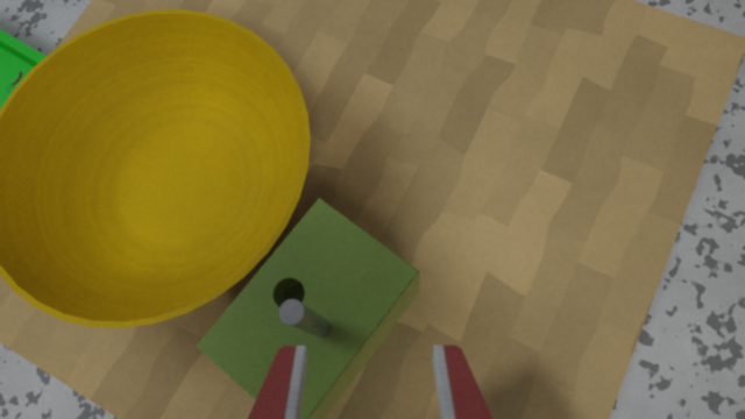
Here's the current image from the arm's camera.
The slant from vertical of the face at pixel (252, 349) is 90 degrees.
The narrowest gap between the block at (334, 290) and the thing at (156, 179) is 0.2 inches.
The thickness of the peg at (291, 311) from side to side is 0.3 inches.
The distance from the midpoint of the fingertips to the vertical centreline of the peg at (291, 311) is 1.4 inches.
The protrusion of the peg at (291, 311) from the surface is 2.4 inches.
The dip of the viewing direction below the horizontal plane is 71 degrees.
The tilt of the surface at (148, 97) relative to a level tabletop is 39 degrees.
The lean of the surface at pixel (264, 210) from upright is 49 degrees.
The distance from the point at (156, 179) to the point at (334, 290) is 6.1 inches.
